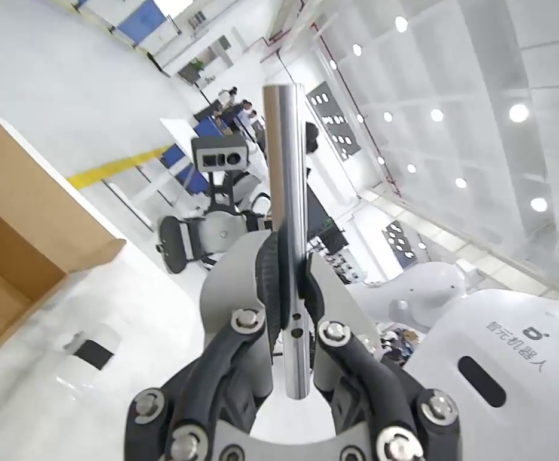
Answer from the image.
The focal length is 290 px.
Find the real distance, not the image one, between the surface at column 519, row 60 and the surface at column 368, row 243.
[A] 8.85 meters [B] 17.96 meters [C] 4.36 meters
[C] 4.36 meters
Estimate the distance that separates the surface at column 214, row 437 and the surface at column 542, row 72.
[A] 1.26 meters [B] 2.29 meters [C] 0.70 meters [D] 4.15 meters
[D] 4.15 meters
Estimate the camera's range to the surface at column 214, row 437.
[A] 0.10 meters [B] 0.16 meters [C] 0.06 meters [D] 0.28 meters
[C] 0.06 meters
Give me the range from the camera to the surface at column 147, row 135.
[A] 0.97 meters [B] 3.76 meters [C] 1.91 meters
[B] 3.76 meters
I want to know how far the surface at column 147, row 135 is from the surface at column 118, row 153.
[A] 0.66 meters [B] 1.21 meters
[B] 1.21 meters
